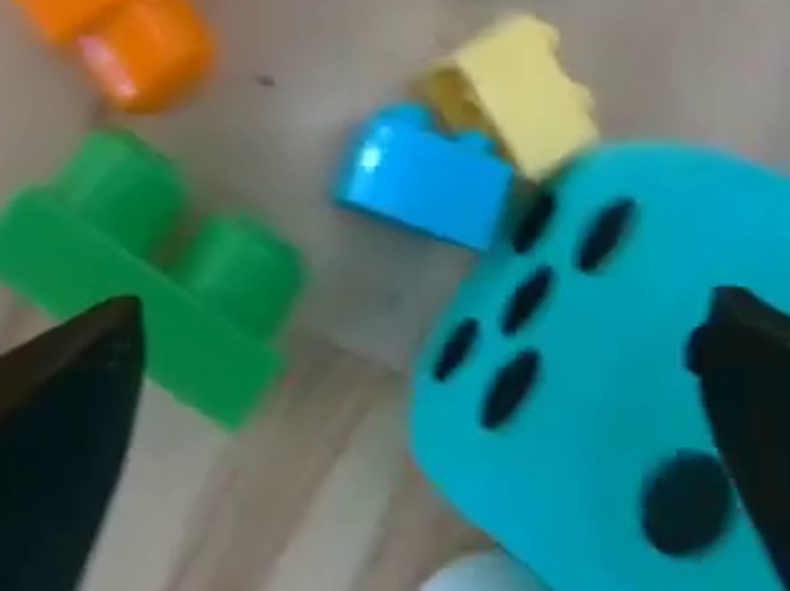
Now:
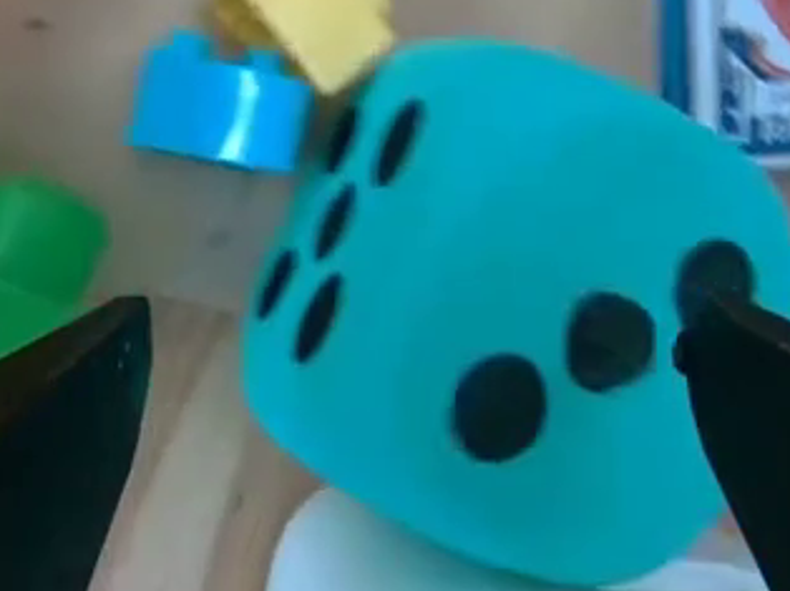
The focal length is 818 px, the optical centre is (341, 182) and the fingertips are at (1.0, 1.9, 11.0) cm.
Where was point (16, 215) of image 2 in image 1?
[229, 250]
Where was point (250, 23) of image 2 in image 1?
[460, 104]
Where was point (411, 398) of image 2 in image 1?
[602, 483]
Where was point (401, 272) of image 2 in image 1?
[603, 358]
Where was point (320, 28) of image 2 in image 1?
[532, 117]
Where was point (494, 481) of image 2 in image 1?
[672, 576]
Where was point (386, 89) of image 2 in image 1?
[588, 181]
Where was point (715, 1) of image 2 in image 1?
out of view
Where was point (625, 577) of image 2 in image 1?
out of view
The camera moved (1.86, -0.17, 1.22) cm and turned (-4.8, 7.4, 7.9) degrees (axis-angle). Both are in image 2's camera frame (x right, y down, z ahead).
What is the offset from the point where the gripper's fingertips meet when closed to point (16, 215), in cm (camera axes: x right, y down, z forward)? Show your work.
In image 1: (229, 250)
Lens distortion: small
Corrected for the turn = (229, 250) rotated by (4.8, -7.4, -7.9) degrees = (126, 205)
Parallax in x = 126 - 16 = 110 px
Pixels from centre = 126 - 341 = -215 px
Depth = (focal length * move right - pixels from centre * move ahead) / parallax = (818 * 1.86 - (-215) * 1.22) / 110 = (1521.48 - (-262.3)) / 110 = 1783.78 / 110 = 16.2 cm
Right of the camera = (x - centre x) * depth / focal length = (16 - 341) * 16.2 / 818 = -6.4 cm
Down from the camera = (y - centre y) * depth / focal length = (215 - 182) * 16.2 / 818 = 0.7 cm
From the fingertips = (right, down, depth) - fingertips = (-6.4, 0.7, 16.2) - (1.0, 1.9, 11.0) = (-7.4, -1.2, 5.2) cm
If I closed now, would that point be between the fingertips? no
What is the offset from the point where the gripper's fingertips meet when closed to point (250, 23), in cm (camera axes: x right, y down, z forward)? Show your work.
In image 1: (460, 104)
Lens distortion: small
Corrected for the turn = (460, 104) rotated by (4.8, -7.4, -7.9) degrees = (338, 27)
Parallax in x = 338 - 250 = 88 px
Pixels from centre = 338 - 341 = -3 px
Depth = (focal length * move right - pixels from centre * move ahead) / parallax = (818 * 1.86 - (-3) * 1.22) / 88 = (1521.48 - (-3.66)) / 88 = 1525.14 / 88 = 17.3 cm
Right of the camera = (x - centre x) * depth / focal length = (250 - 341) * 17.3 / 818 = -1.9 cm
Down from the camera = (y - centre y) * depth / focal length = (23 - 182) * 17.3 / 818 = -3.4 cm
From the fingertips = (right, down, depth) - fingertips = (-1.9, -3.4, 17.3) - (1.0, 1.9, 11.0) = (-2.9, -5.3, 6.3) cm
If I closed now, would that point be between the fingertips? no
